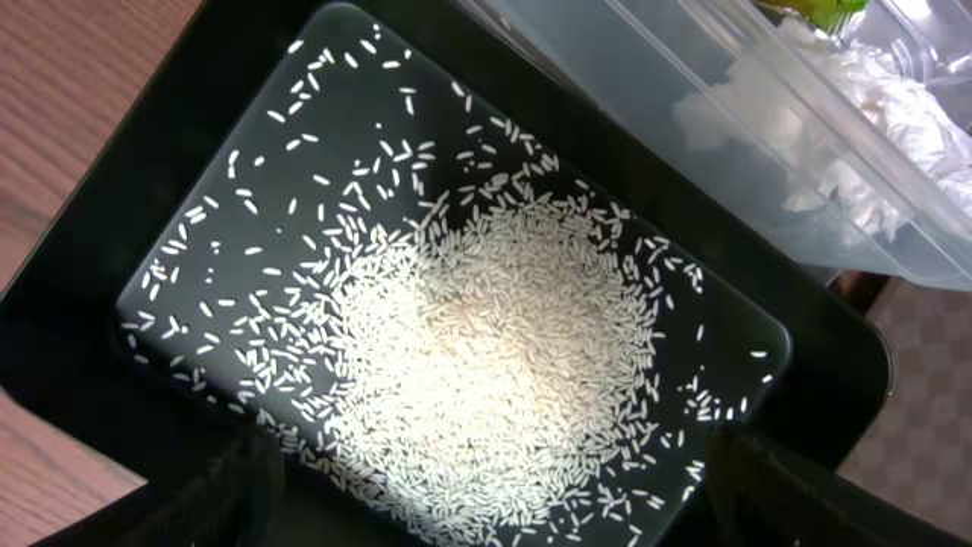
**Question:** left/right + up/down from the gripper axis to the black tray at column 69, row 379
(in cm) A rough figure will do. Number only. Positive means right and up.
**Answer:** [-15, -4]

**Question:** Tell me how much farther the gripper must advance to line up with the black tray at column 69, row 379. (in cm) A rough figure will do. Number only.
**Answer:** 7

